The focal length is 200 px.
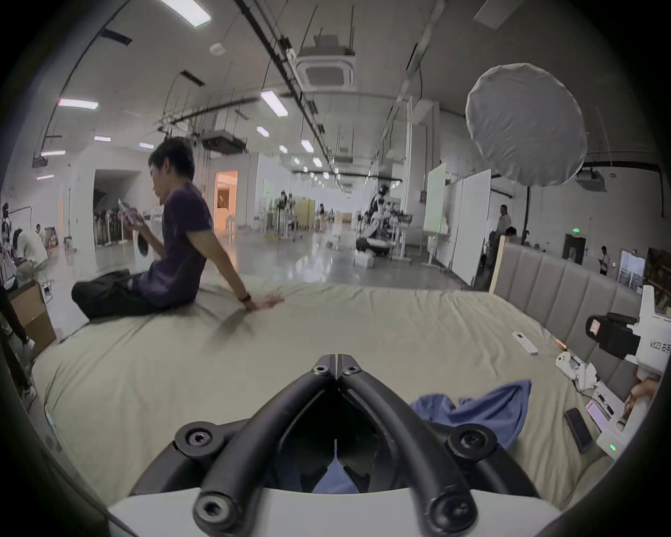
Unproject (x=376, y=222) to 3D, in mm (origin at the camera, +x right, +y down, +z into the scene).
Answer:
(859, -988, 4029)

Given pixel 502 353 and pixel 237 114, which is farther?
pixel 237 114

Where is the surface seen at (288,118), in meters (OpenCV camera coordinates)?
(-1.610, -5.190, 5.443)

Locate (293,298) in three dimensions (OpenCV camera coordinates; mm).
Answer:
(-182, 126, 843)

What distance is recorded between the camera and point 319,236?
6118 millimetres

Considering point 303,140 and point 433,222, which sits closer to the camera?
point 433,222

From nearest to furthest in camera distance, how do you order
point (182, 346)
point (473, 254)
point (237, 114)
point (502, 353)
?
point (182, 346)
point (502, 353)
point (473, 254)
point (237, 114)

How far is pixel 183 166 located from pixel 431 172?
4803 mm

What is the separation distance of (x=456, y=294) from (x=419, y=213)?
5047 millimetres

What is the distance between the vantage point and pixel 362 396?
7.2 cm

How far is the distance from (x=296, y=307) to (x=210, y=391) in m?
0.48

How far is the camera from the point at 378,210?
3.97 m

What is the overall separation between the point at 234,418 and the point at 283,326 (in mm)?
363

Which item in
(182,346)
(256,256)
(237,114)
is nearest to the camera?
(182,346)

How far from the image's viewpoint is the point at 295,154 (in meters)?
6.63

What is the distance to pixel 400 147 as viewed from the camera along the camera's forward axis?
5.99 m

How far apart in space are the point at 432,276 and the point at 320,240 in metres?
3.33

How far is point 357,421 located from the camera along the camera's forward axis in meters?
0.07

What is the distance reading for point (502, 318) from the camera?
719 millimetres

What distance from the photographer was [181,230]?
0.47 meters

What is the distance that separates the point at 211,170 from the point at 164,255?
7580 millimetres

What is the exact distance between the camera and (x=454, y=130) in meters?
4.85

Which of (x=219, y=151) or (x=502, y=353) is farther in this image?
(x=219, y=151)
